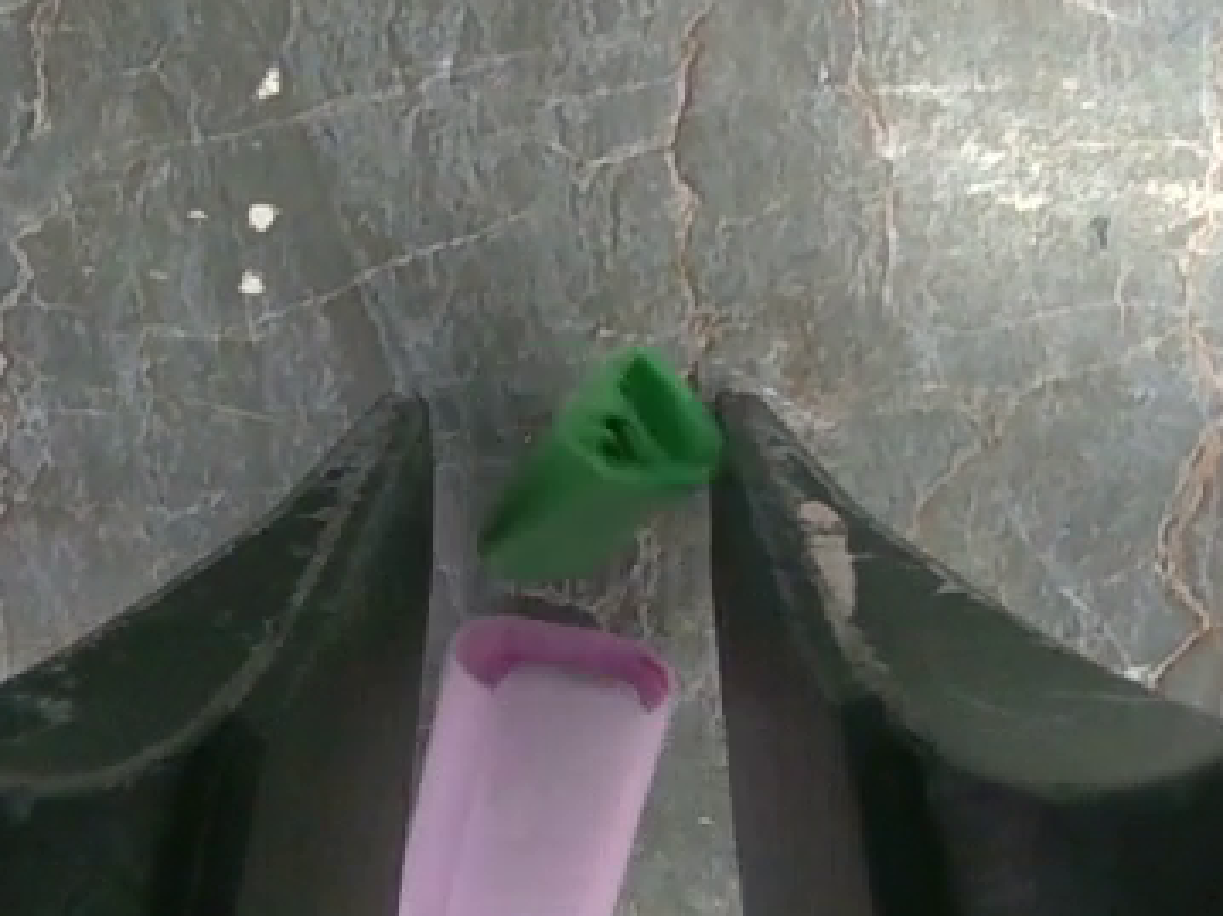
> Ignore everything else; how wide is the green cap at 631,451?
14 mm, roughly.
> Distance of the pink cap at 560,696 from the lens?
It's roughly 144 mm from the lens.
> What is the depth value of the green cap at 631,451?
About 146 mm.
